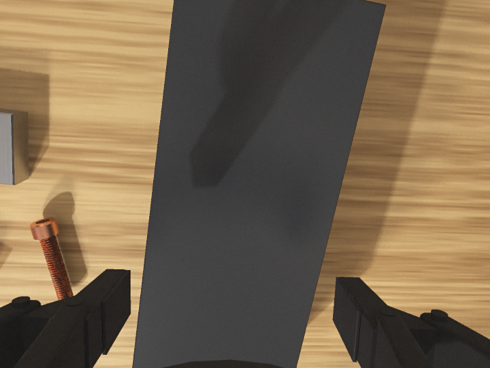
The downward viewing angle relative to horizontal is 74°.
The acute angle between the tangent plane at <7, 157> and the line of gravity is 90°.
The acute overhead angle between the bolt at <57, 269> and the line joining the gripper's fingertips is 80°.
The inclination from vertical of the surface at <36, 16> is 90°.
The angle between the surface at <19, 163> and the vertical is 0°.
